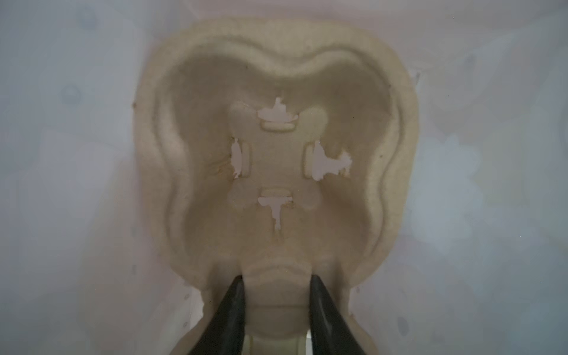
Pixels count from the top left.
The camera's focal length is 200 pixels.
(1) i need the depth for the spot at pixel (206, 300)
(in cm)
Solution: roughly 8.7 centimetres
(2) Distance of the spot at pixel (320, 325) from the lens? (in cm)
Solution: roughly 7.1 centimetres
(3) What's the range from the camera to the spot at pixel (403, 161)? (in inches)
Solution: roughly 3.0 inches
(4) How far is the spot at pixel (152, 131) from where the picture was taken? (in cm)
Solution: roughly 6.7 centimetres
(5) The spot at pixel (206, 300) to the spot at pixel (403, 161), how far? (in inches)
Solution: roughly 3.9 inches
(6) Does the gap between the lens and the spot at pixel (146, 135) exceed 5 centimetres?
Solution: yes
